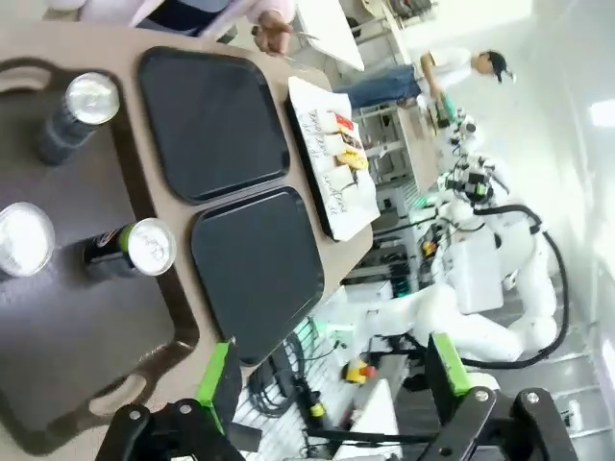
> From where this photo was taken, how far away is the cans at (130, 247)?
26.3 cm
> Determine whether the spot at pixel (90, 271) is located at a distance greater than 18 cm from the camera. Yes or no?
yes
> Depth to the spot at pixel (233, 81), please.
56.4 cm
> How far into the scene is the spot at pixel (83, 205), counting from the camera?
34.0 cm
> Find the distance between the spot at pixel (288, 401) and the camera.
80.5 cm
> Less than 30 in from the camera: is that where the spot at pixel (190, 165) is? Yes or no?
yes
